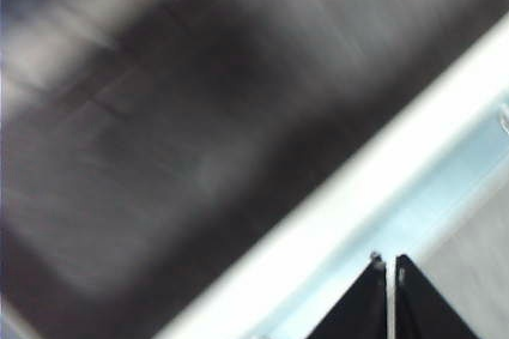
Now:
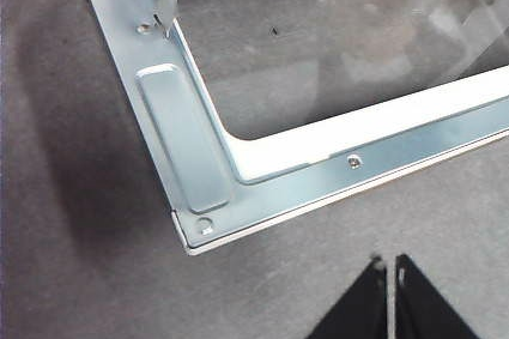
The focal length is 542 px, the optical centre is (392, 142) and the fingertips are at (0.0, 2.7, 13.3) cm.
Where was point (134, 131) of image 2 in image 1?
out of view
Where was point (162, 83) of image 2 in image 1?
out of view
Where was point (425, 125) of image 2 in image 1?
[366, 225]
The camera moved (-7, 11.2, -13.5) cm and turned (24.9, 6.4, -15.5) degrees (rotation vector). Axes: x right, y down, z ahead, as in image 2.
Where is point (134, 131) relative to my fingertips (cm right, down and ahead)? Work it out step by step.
In image 1: out of view, so can't triangulate
Depth by eye ≈ 27.0 cm
Right of the camera ≈ -12.7 cm
Down from the camera ≈ -0.5 cm
From the fingertips = (right, down, depth) − fingertips = (-12.7, -0.5, 27.0) − (0.0, 2.7, 13.3) = (-12.7, -3.2, 13.7) cm
If I closed now, would that point be between the fingertips? no
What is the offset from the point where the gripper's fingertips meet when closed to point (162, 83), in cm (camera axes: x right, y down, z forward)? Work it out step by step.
In image 1: out of view, so can't triangulate
Depth by eye ≈ 24.2 cm
Right of the camera = (x − centre x) × depth ÷ focal length = (162 − 392) × 24.2 ÷ 542 = -10.3 cm
Down from the camera = (y − centre y) × depth ÷ focal length = (83 − 142) × 24.2 ÷ 542 = -2.6 cm
From the fingertips = (right, down, depth) − fingertips = (-10.3, -2.6, 24.2) − (0.0, 2.7, 13.3) = (-10.3, -5.3, 10.9) cm
If I closed now, would that point be between the fingertips? no
